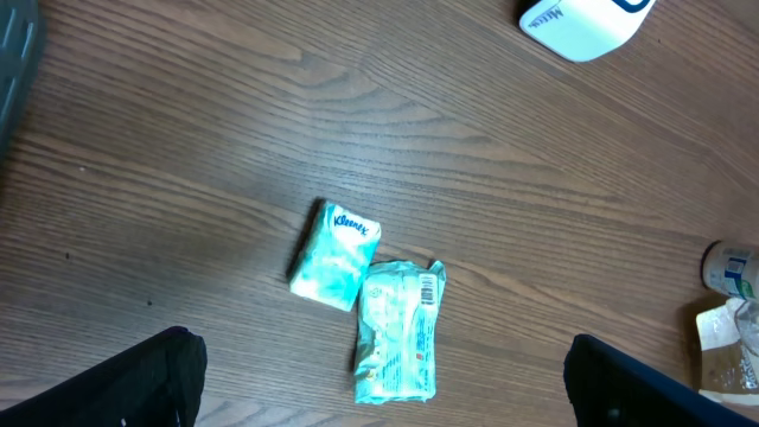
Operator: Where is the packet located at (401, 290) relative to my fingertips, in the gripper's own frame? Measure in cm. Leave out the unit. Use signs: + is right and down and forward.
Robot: (1.8, 12.7, 19.1)
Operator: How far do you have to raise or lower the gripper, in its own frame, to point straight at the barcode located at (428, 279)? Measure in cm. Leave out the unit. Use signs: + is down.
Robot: 12.5
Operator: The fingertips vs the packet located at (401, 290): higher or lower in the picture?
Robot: Lower.
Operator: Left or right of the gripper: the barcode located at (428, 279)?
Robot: right
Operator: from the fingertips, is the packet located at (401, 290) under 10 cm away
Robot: No.
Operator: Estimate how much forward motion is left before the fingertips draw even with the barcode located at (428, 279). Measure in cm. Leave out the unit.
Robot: 20.3
